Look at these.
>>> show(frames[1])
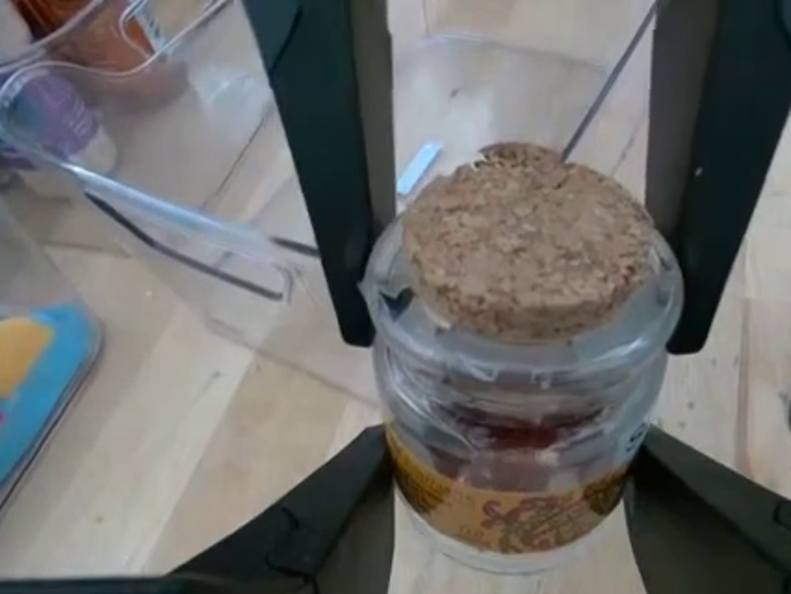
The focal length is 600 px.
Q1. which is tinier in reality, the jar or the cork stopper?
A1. cork stopper

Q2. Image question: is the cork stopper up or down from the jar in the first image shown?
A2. up

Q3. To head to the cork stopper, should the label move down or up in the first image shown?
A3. up

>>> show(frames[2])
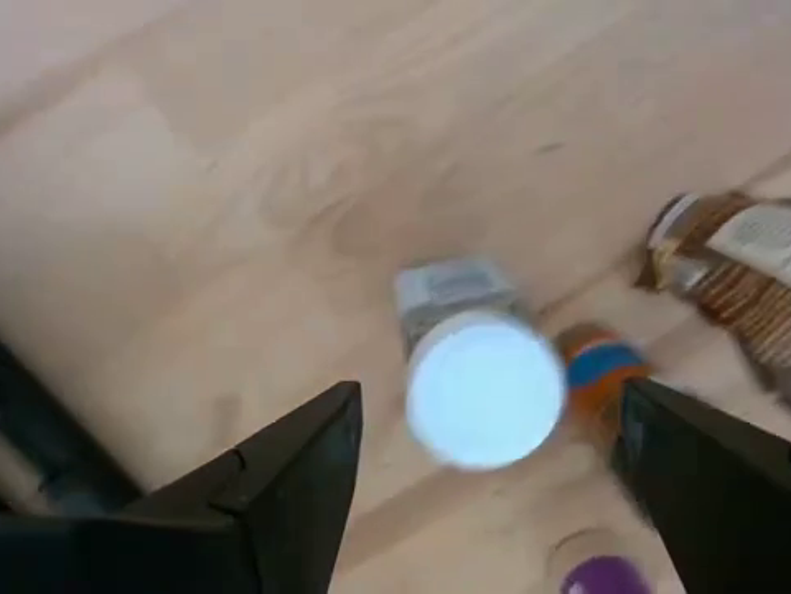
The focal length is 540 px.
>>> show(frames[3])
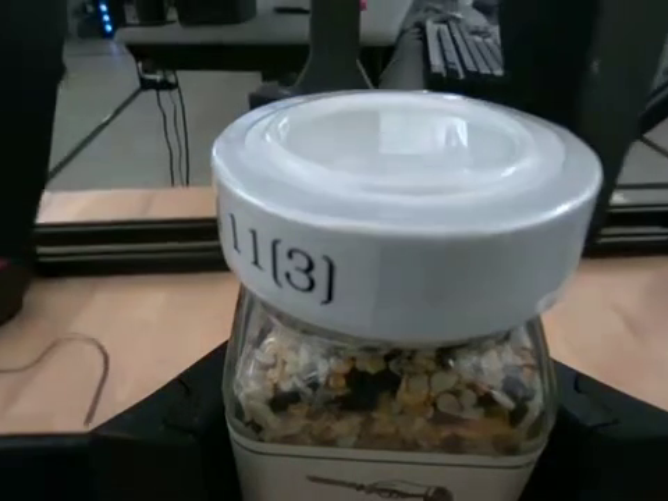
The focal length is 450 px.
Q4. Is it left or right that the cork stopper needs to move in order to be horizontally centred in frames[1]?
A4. left

